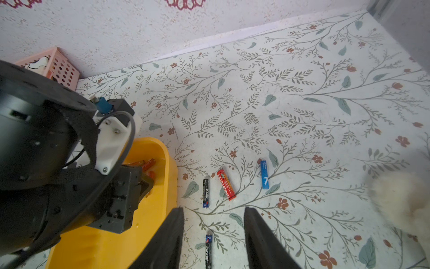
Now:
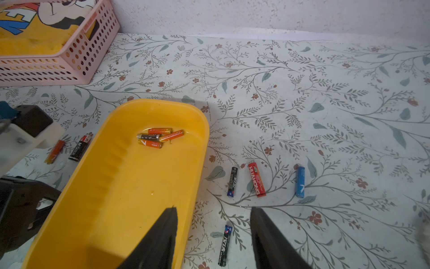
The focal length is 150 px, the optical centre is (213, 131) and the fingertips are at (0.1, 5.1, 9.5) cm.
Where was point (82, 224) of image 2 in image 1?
out of view
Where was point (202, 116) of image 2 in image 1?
[159, 144]
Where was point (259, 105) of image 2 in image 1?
[218, 112]
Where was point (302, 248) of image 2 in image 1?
[275, 234]
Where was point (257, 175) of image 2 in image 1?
[225, 180]
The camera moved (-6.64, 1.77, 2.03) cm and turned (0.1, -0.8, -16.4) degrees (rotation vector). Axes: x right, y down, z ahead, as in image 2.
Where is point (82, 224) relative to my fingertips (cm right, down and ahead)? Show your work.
Same point in image 1: out of view, so can't triangulate
Depth by eye ≈ 19.6 cm
Right of the camera ≈ -17.1 cm
Down from the camera ≈ 11.2 cm
Offset = (right, down, depth) − fingertips = (-17.1, 11.2, 19.6) − (0.1, 5.1, 9.5) = (-17.2, 6.1, 10.1) cm
Between the fingers? no
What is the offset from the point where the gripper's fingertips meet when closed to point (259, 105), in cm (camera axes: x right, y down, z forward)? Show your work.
Same point in image 1: (218, 112)
Lens distortion: small
Without the rotation = (218, 112) rotated by (-0.1, 0.8, 16.4) degrees = (225, 115)
Shift in x = 225 − 259 = -34 px
Pixels from centre = 225 − 213 = 12 px
Depth = (focal length × move right − pixels from centre × move ahead) / shift = (150 × (-6.64) − 12 × 2.03) / (-34) = (-996 − 24.36) / (-34) = -1020.36 / (-34) = 30.0 cm
Right of the camera ≈ 9.2 cm
Down from the camera ≈ -4.9 cm
Offset = (right, down, depth) − fingertips = (9.2, -4.9, 30.0) − (0.1, 5.1, 9.5) = (9.1, -10.0, 20.5) cm
Between the fingers? no
